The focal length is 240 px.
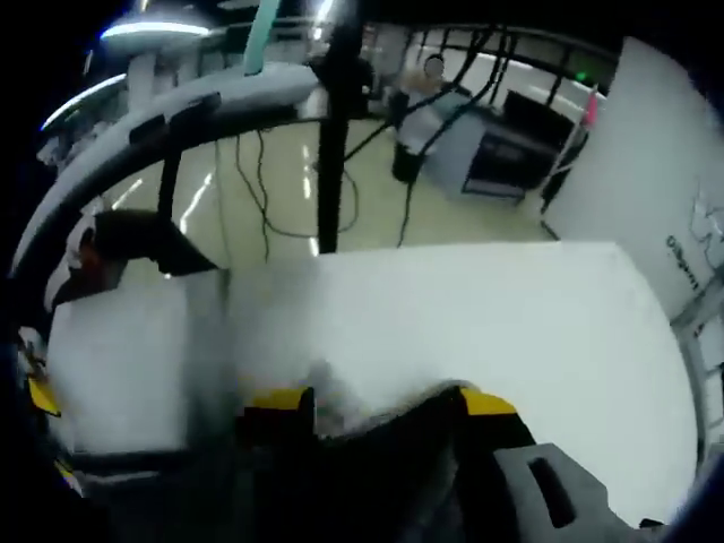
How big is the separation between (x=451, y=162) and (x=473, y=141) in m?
0.269

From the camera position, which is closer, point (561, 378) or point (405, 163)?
point (561, 378)

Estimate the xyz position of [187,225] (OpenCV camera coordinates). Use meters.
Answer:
(-1.247, -0.369, 1.199)

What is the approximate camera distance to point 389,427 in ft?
0.335

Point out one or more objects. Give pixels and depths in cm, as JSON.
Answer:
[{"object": "white counter", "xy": [509, 317], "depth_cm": 16.2}]

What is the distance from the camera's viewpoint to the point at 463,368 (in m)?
0.131

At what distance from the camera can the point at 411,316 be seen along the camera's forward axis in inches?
5.86

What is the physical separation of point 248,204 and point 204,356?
1.609 metres

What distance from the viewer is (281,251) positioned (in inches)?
47.89

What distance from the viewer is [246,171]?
151.3cm

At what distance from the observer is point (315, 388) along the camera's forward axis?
110 mm

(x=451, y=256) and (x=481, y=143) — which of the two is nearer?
(x=451, y=256)

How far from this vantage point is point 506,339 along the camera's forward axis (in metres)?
0.148

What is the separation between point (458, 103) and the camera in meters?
1.355

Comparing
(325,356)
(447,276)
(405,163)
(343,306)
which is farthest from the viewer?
(405,163)

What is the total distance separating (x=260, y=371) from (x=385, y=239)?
134.2 cm

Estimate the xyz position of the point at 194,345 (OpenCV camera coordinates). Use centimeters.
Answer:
(-10.6, 3.8, 10.7)
